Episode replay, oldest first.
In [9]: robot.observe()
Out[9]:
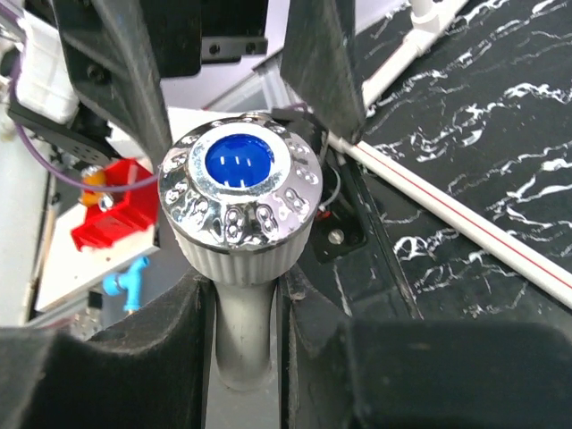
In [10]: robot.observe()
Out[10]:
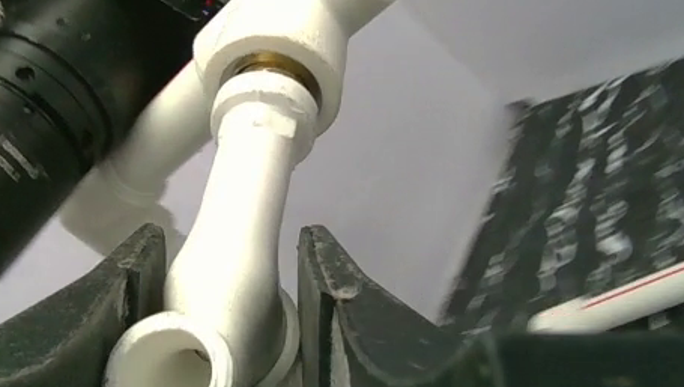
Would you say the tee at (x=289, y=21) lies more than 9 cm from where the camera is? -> Yes.
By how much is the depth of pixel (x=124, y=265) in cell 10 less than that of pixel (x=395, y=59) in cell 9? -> 43 cm.
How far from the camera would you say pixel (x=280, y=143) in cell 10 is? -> Around 15 cm.
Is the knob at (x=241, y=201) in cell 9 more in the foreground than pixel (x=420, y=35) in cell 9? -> Yes.
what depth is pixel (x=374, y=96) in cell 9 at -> Around 54 cm.
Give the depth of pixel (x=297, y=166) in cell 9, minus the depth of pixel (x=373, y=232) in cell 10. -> -65 cm.
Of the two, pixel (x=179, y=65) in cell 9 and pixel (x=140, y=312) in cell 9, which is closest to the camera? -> Pixel (x=140, y=312) in cell 9.
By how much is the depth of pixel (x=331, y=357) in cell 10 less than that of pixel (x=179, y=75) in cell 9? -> 10 cm.
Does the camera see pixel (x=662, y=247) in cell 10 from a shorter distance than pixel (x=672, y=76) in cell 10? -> Yes.
